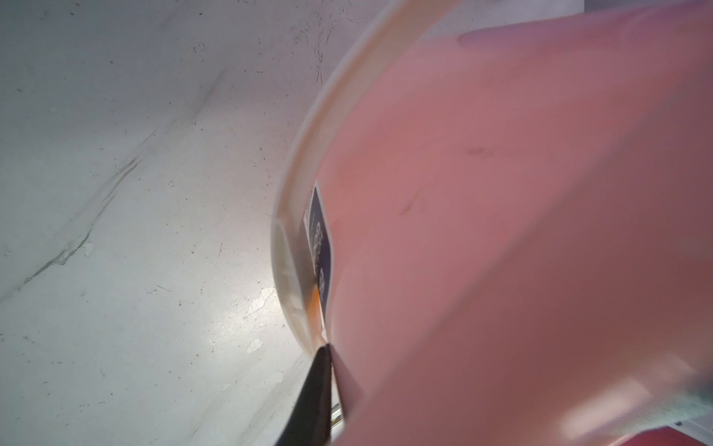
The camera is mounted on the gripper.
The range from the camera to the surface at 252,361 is 27.0 cm.
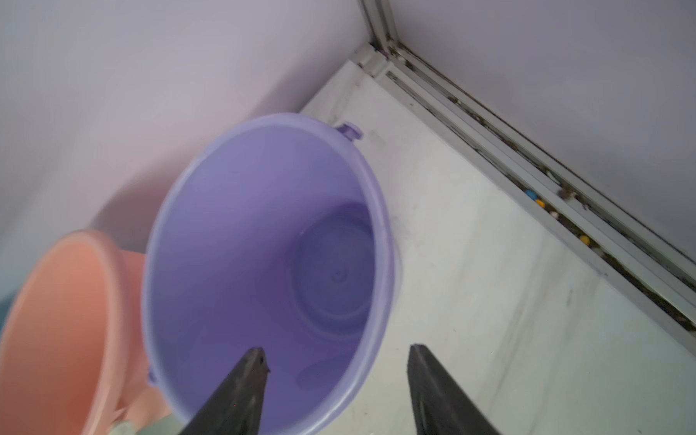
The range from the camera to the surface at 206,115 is 36.4 cm.
